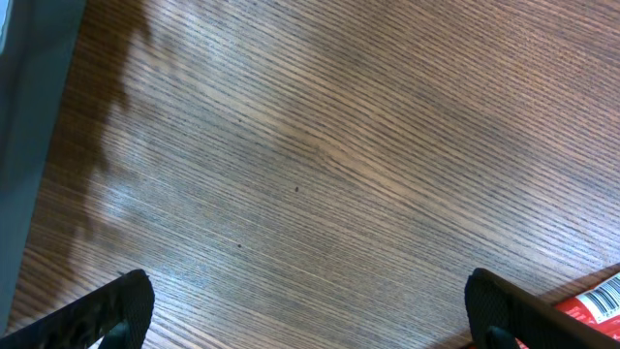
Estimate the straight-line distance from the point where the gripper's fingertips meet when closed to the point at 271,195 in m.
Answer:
0.077

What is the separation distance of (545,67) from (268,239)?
0.522ft

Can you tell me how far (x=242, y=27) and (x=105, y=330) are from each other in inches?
5.25

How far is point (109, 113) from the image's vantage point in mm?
164

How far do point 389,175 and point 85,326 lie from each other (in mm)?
131

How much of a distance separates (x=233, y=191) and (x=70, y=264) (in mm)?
112

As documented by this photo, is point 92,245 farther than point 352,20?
Yes

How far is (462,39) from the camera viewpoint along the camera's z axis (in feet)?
0.473

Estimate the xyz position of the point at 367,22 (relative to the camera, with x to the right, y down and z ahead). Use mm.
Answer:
(26, -71, 146)

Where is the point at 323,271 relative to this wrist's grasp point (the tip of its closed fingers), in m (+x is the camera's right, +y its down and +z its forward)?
(0.007, 0.019, 0.077)

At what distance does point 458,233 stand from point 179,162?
5.93 inches

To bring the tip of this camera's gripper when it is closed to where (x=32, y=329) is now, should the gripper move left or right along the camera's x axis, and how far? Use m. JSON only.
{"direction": "left", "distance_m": 0.054}

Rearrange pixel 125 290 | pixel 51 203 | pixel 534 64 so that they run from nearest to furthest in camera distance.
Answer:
pixel 125 290, pixel 534 64, pixel 51 203

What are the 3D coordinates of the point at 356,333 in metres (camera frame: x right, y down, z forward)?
(0.026, 0.089, 0.178)

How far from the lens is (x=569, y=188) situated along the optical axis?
0.503 ft

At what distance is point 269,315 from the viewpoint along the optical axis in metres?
0.180

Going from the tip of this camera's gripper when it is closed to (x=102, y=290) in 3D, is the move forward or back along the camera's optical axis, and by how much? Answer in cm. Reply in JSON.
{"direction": "back", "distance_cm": 1.8}

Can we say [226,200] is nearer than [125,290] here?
No

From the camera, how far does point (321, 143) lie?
15.9cm

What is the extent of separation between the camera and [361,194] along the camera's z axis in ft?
0.531

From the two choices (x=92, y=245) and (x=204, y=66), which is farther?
(x=92, y=245)

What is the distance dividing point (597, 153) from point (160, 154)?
0.716ft

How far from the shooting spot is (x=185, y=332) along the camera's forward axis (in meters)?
0.187

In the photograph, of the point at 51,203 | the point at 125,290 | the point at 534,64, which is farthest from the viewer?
the point at 51,203

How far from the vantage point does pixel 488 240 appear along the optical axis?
16.2 centimetres

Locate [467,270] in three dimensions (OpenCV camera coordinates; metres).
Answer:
(0.082, 0.051, 0.166)

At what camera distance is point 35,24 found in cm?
13.4
